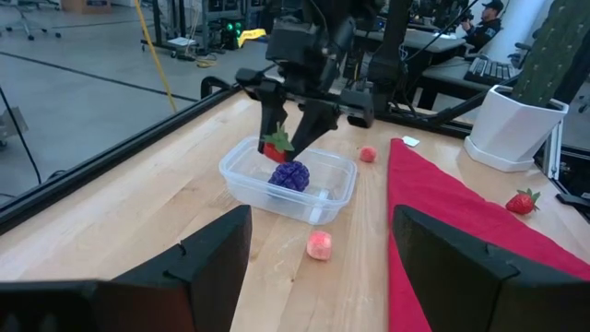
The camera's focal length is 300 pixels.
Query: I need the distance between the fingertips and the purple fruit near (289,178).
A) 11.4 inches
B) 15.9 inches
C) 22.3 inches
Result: A
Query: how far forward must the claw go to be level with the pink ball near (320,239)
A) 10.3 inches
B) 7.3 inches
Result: B
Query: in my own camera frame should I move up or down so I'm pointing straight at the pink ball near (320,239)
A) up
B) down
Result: B
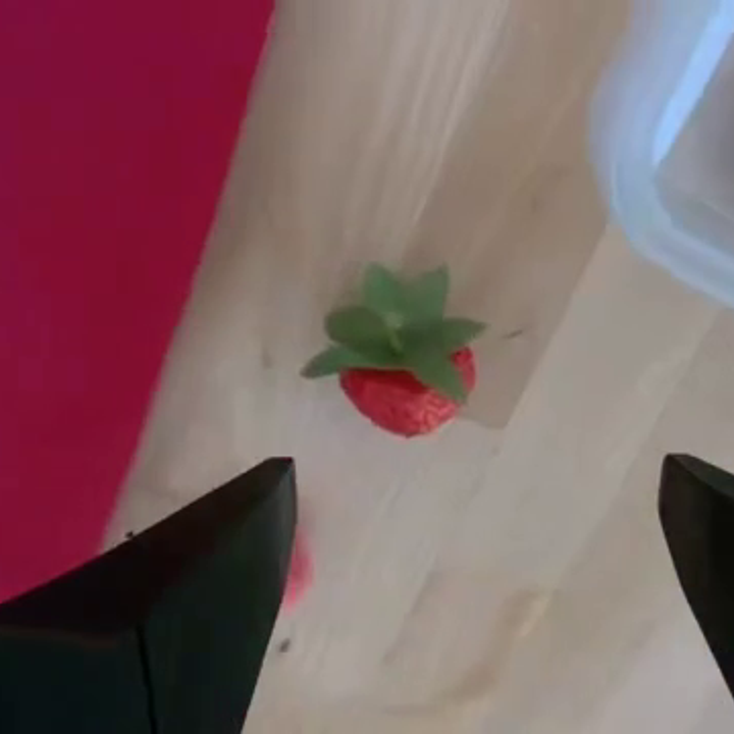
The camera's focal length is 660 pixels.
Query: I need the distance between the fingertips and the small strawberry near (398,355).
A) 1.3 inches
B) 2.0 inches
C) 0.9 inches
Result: B
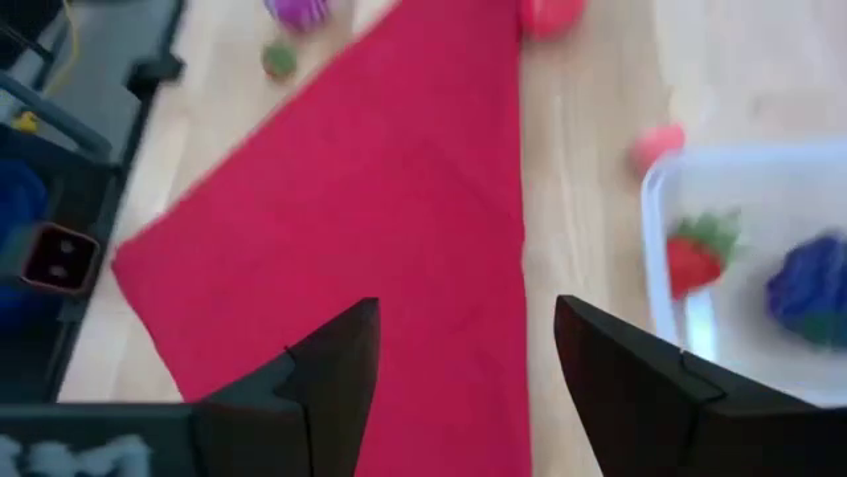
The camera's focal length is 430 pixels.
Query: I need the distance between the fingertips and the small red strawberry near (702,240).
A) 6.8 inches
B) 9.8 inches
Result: A
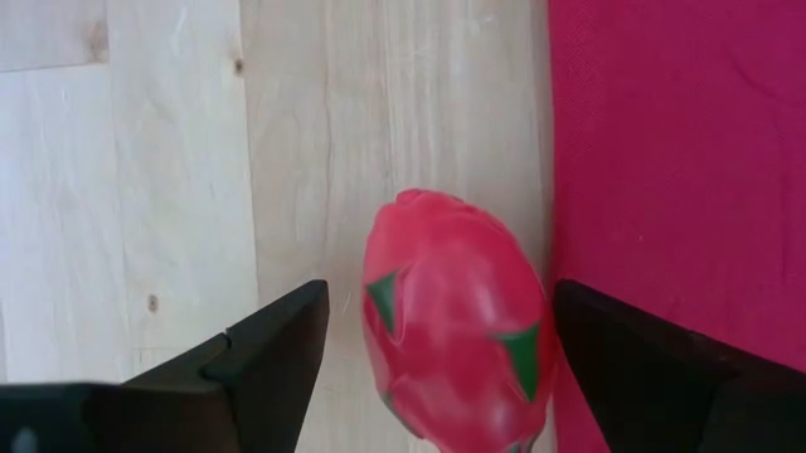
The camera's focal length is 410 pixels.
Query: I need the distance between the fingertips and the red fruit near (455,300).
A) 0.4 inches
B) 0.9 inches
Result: B
